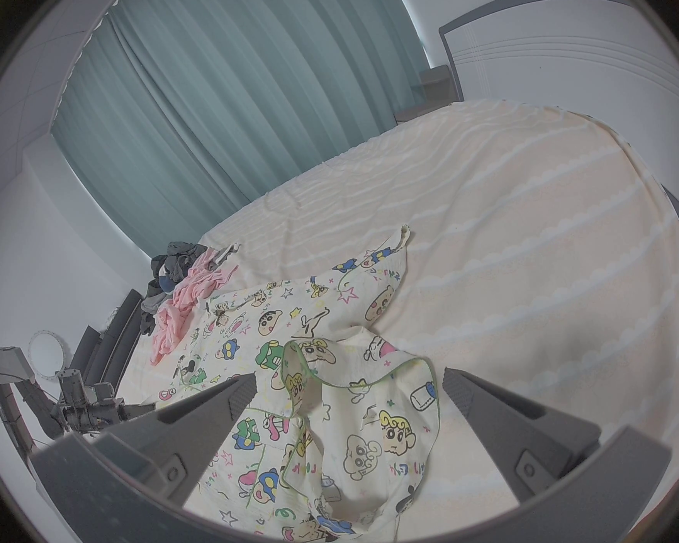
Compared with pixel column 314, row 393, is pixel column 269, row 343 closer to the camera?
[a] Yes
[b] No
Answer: [b]
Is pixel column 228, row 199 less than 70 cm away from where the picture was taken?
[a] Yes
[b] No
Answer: [b]
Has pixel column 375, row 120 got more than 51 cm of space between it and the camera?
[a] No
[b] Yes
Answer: [b]
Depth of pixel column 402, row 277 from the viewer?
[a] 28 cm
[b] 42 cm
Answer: [a]
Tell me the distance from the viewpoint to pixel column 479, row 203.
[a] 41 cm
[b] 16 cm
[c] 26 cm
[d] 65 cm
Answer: [c]
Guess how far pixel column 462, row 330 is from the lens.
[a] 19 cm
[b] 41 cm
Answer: [a]
